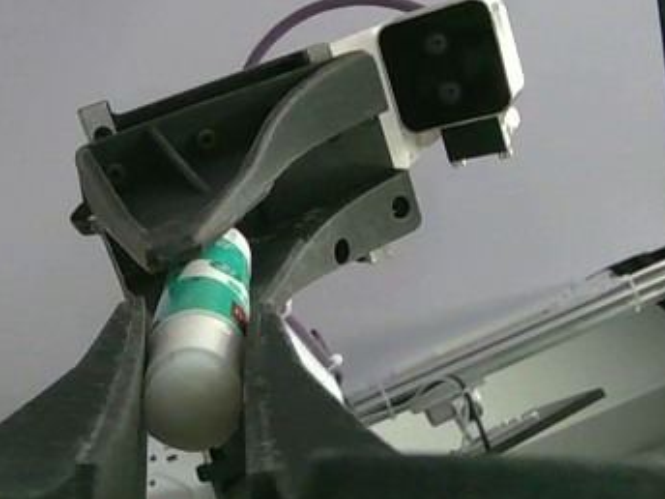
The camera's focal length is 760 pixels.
From the lens, pixel [598, 345] is about 356.5 centimetres away.
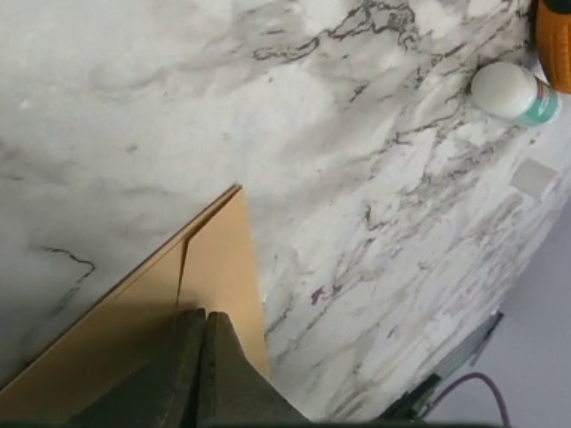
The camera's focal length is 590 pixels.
From the lens, pixel [179, 188] is about 11.7 centimetres away.
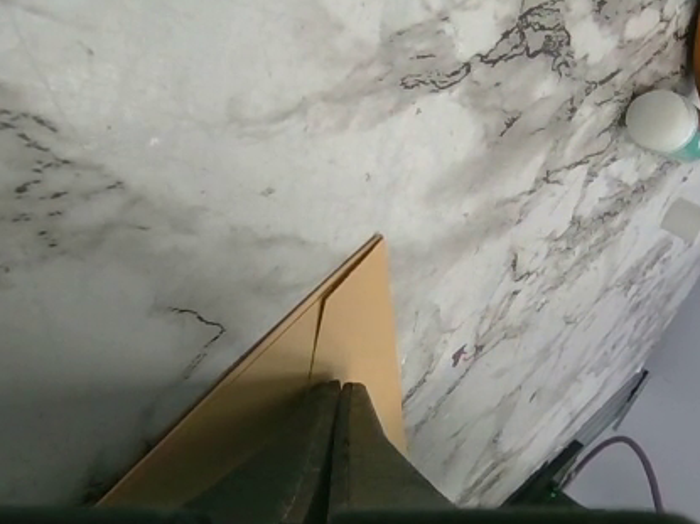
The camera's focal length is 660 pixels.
From the lens, pixel [633, 470] is about 80.8 centimetres away.
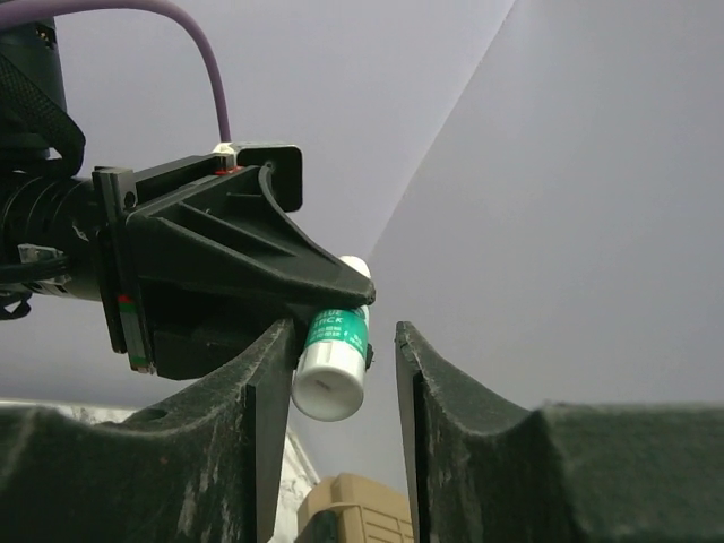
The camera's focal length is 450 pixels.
From the lens, pixel [654, 356] is about 48.9 centimetres away.
